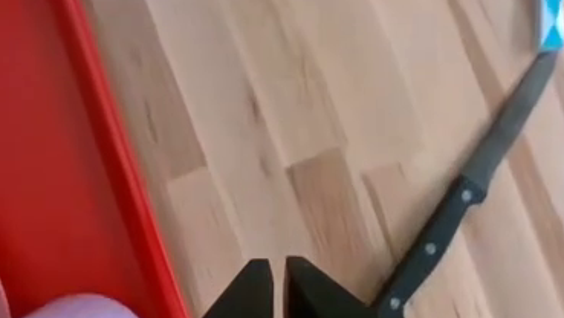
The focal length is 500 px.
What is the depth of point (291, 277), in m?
0.092
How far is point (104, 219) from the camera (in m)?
0.314
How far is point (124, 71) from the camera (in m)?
0.317
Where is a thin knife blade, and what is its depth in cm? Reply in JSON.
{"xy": [489, 152], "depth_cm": 31.0}
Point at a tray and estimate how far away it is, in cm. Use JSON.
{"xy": [5, 132], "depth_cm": 31.6}
